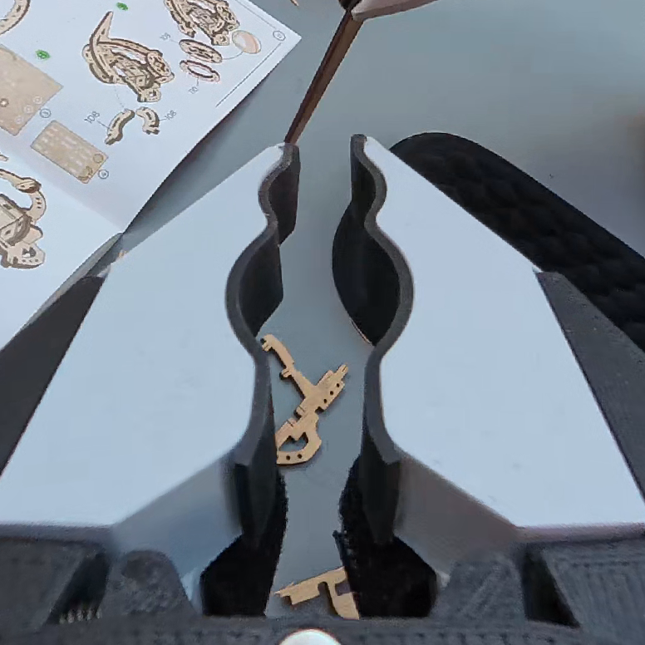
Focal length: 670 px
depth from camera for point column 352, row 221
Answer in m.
Around 0.266 m.

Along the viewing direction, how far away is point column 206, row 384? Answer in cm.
It's 8.1 cm away.

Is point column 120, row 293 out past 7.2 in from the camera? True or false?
False

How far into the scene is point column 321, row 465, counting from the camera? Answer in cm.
Approximately 23.4 cm.

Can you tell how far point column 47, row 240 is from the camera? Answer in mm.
209 mm.

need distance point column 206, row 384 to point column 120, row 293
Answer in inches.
About 0.9 in apart.

